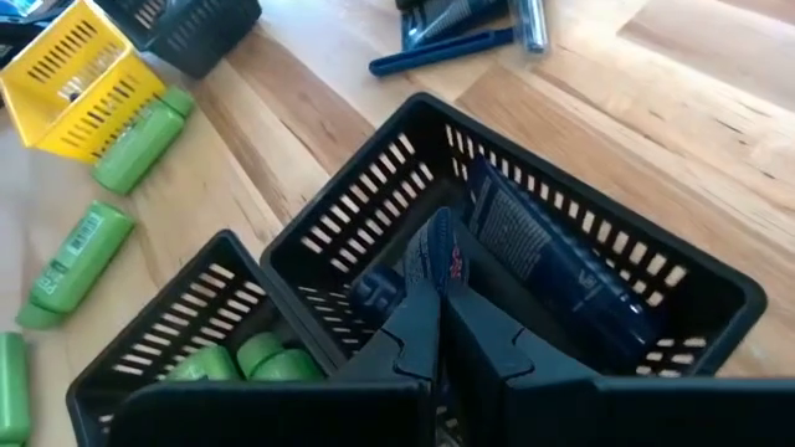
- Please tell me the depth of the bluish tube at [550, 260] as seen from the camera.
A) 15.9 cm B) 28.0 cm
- A
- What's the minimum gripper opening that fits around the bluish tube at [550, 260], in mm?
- 30 mm
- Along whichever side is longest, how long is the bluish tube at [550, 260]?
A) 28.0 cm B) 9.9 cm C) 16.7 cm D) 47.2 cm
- B
